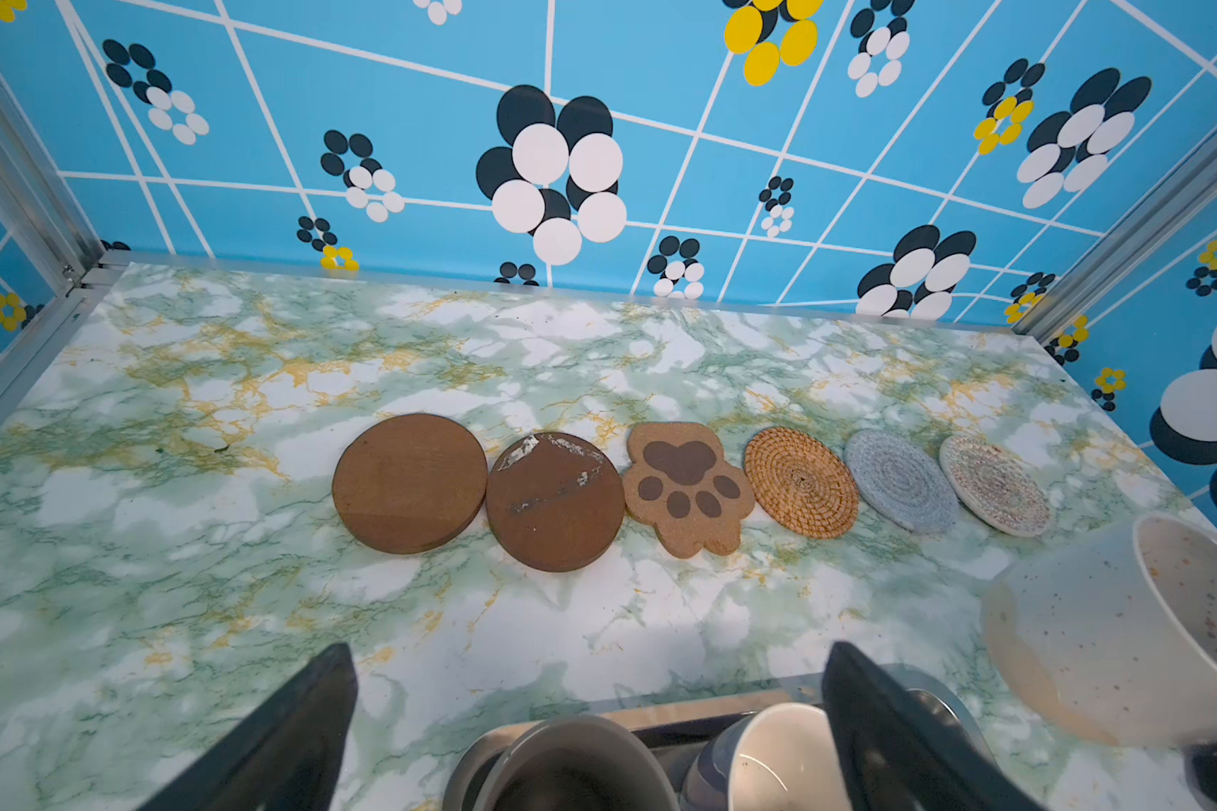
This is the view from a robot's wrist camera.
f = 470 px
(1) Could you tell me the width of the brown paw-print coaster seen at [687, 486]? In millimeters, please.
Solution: Roughly 113 mm.
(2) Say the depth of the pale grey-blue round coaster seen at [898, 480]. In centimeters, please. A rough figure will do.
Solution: Roughly 45 cm.
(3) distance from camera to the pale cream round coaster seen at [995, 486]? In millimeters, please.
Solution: Roughly 470 mm.
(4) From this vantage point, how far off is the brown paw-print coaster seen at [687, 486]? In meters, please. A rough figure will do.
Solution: Roughly 0.41 m.
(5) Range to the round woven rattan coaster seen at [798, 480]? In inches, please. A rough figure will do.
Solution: Roughly 17 in.
